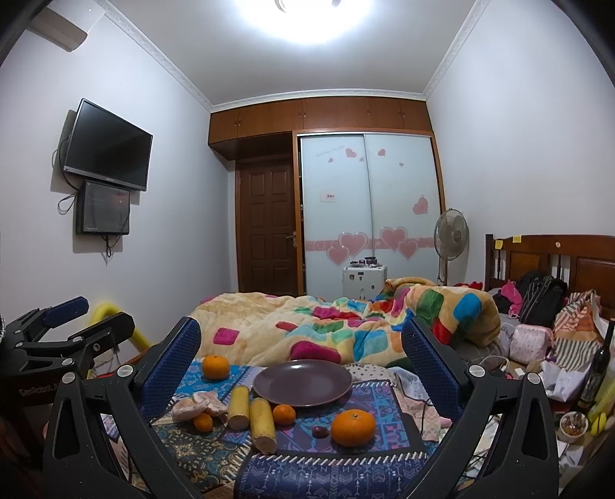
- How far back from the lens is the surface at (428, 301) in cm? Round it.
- 78 centimetres.
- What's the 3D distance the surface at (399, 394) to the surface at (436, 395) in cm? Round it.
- 39 centimetres.
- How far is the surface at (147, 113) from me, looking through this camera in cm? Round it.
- 132 centimetres.
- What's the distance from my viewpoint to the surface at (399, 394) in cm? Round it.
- 37 centimetres.
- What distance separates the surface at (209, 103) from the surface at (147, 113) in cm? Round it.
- 114 centimetres.
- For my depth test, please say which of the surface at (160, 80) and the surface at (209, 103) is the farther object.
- The surface at (209, 103).
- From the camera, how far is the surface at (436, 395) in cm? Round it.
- 7 centimetres.
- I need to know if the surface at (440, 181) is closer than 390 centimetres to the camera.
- Yes.
